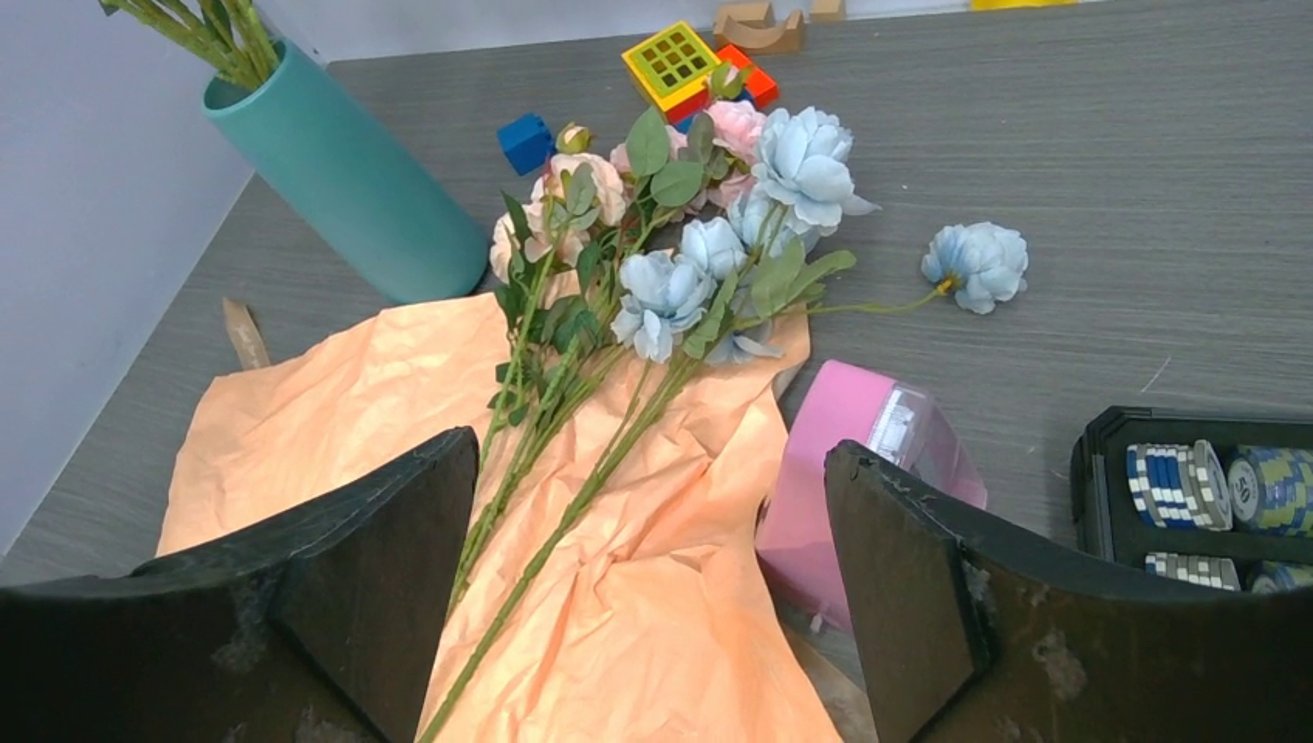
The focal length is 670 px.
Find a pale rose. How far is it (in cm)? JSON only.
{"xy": [562, 163], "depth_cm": 50.9}
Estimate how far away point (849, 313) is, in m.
0.45
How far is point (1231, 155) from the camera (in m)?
0.42
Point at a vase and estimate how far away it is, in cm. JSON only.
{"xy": [316, 146], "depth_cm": 42.7}
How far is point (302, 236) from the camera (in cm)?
67.7
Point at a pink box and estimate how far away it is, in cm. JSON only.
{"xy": [867, 409], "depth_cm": 21.1}
